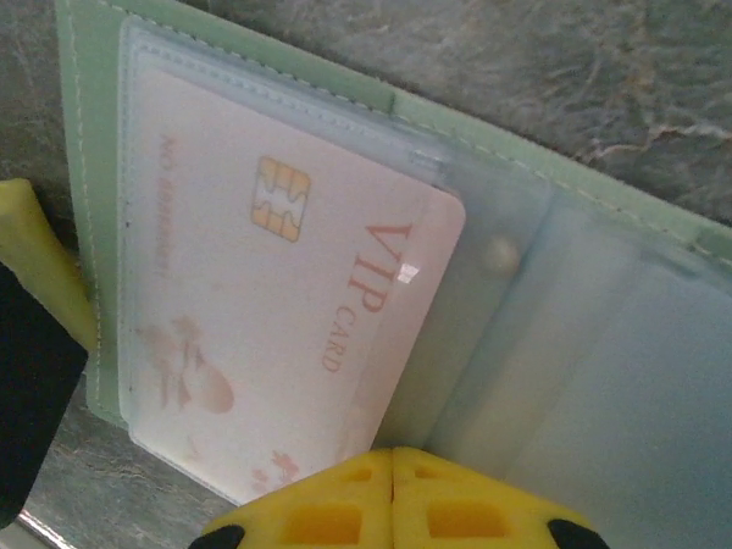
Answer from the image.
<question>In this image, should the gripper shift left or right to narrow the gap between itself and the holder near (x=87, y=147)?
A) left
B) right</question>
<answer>A</answer>
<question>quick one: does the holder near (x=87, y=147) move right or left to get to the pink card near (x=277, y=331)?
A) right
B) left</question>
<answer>A</answer>
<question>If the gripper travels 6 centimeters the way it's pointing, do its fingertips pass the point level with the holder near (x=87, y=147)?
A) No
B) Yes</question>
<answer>B</answer>
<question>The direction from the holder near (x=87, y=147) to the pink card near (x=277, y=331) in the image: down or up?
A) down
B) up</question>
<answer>A</answer>
